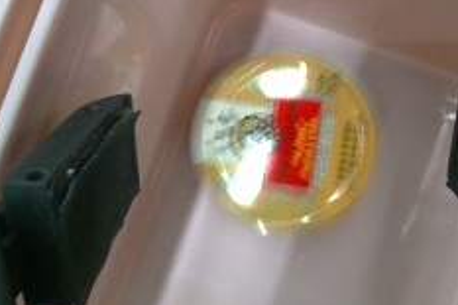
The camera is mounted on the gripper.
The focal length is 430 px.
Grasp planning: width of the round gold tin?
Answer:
6.5 cm
